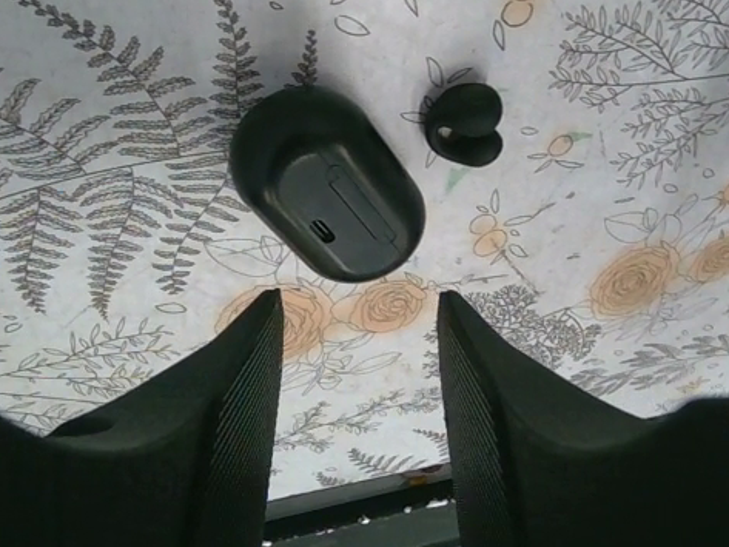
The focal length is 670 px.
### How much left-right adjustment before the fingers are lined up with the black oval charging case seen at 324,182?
Left by 0.010 m.

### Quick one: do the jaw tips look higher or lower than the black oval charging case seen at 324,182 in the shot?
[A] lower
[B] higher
A

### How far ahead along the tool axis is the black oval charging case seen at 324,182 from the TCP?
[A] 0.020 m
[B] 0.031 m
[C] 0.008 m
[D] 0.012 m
B

